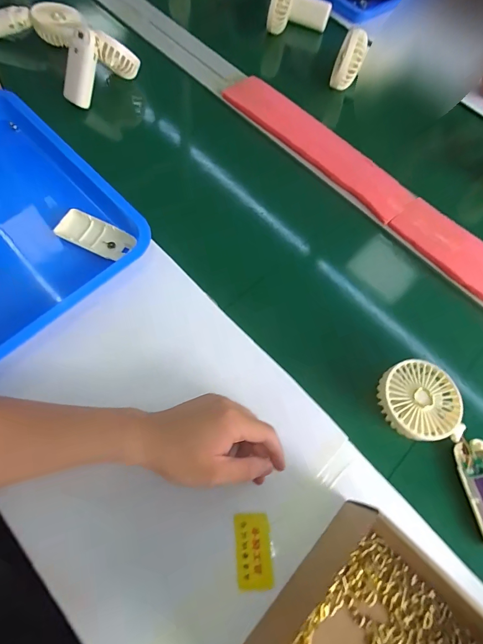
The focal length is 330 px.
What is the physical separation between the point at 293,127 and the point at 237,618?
678 millimetres

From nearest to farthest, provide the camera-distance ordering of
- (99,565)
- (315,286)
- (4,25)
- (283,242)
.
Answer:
(99,565)
(4,25)
(283,242)
(315,286)

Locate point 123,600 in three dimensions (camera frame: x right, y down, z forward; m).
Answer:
(-0.118, 0.278, 0.332)

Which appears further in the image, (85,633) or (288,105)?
(288,105)

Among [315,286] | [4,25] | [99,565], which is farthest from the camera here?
[315,286]

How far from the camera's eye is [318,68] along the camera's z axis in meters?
0.780

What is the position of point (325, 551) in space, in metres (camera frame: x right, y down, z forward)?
(0.085, 0.232, 0.342)

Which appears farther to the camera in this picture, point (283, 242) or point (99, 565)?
point (283, 242)

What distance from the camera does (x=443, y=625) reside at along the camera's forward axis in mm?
324

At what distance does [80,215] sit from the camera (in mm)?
438

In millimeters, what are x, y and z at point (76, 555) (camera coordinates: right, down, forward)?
(-172, 242, 343)

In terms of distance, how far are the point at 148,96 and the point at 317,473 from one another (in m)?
0.781

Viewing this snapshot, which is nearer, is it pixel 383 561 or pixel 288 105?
pixel 383 561

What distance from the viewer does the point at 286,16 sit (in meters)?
0.639

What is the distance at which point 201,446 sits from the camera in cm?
29.7

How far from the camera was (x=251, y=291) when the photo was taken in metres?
1.685

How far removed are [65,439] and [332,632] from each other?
30.4cm

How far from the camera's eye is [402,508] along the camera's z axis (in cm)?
36.2

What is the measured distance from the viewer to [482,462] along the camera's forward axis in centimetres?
38.4

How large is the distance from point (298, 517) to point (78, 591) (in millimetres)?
232

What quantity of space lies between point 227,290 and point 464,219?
3.665 ft

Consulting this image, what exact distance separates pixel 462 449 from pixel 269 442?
23.9 cm

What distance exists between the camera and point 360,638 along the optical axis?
1.032ft
